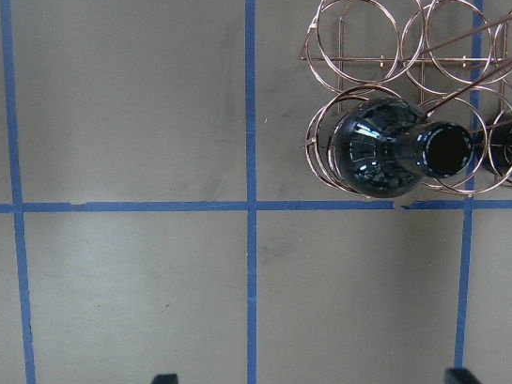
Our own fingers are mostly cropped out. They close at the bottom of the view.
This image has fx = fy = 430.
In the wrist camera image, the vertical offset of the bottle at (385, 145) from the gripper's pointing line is four inches up.
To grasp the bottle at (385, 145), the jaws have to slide right.
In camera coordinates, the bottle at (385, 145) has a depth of eleven inches.
